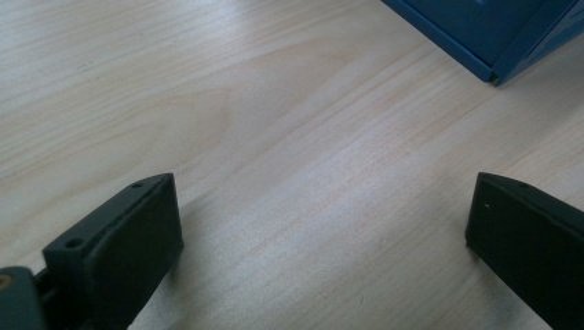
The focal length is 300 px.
10 in — is the surface at (139,139) closer than that to the camera?
Options: Yes | No

Yes

Tell me which of the surface at (249,238) and the surface at (562,215) sits nearer to the lens.
Options: the surface at (249,238) | the surface at (562,215)

the surface at (562,215)

What's the distance to the surface at (566,29) from the camera position?
Options: 4.5 in | 2.2 in | 9.0 in | 18.1 in

4.5 in

depth from camera for the surface at (229,223)
Options: 2.0 in | 4.0 in | 7.8 in

4.0 in

What is the distance between the surface at (249,238) and the surface at (139,139), measured point to point?
Options: 4.4 in | 2.3 in | 1.2 in | 8.3 in

2.3 in

Depth to the surface at (373,245), please.
Options: 6.7 in | 3.8 in

3.8 in

How far is the surface at (354,234) located from the surface at (229,223)?
Options: 3.5 in | 1.6 in

1.6 in

